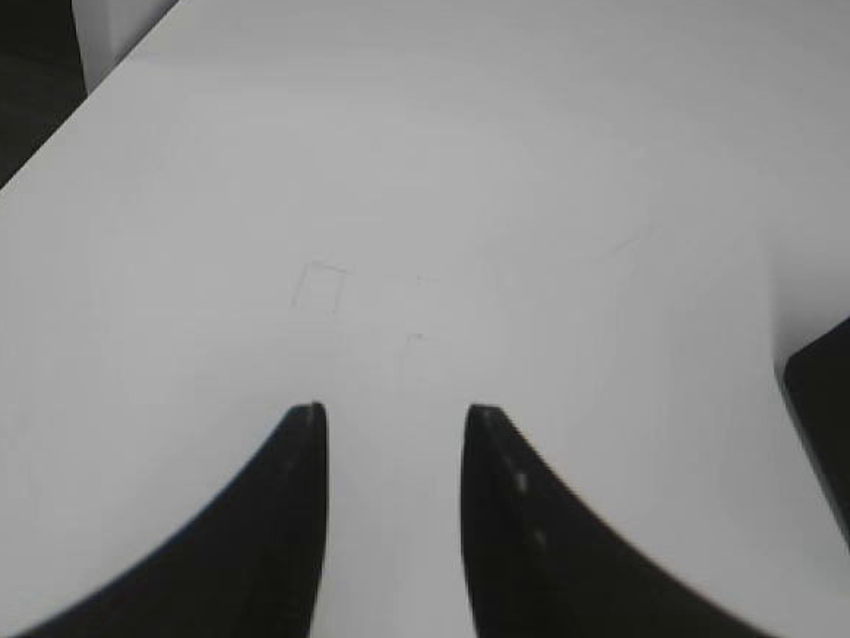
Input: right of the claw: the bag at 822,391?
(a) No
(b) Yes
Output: b
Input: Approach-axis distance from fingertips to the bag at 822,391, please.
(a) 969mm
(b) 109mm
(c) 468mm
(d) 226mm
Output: d
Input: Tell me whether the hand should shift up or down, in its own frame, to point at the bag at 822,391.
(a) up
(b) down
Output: b
